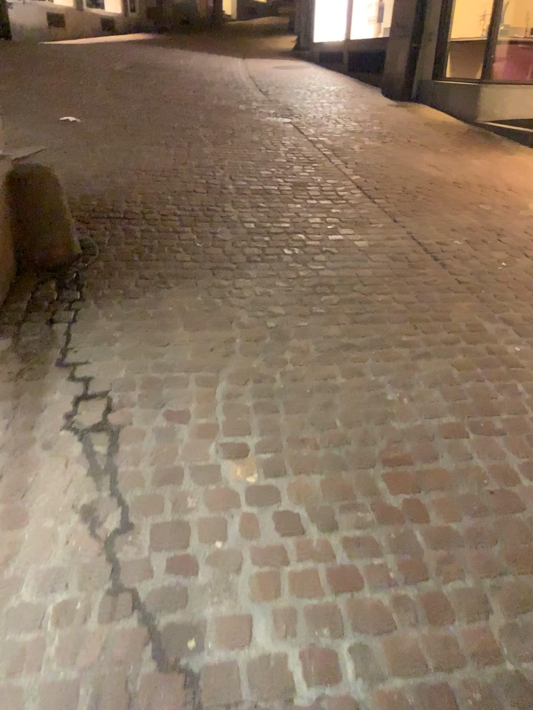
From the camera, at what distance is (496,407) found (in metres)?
2.14

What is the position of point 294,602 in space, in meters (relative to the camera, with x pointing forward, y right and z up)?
(1.41, 0.07, -0.61)

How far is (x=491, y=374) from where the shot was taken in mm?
2340

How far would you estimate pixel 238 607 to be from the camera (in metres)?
1.39

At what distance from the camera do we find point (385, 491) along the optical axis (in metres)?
1.75

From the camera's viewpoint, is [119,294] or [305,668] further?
[119,294]

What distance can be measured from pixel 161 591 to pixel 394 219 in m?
3.14

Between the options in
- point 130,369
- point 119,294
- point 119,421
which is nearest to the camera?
point 119,421

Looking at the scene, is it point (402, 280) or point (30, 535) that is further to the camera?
point (402, 280)

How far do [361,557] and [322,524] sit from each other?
14 centimetres

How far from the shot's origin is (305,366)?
7.60ft

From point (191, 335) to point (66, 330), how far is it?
1.70 ft

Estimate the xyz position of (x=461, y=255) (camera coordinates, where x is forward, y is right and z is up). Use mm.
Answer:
(3479, 1156, 546)

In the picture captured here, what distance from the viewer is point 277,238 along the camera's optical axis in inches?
138

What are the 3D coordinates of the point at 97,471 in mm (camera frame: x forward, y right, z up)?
(1749, -500, -370)

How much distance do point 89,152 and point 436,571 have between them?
4.48 meters

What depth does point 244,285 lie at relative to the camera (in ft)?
9.61

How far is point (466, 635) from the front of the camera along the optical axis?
1363 mm

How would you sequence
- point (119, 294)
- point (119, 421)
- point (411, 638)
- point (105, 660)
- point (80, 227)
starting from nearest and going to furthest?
point (105, 660) < point (411, 638) < point (119, 421) < point (119, 294) < point (80, 227)

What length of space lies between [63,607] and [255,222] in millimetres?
2766

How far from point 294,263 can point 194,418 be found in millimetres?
1447

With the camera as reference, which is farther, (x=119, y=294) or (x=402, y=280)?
(x=402, y=280)

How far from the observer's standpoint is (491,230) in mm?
3891
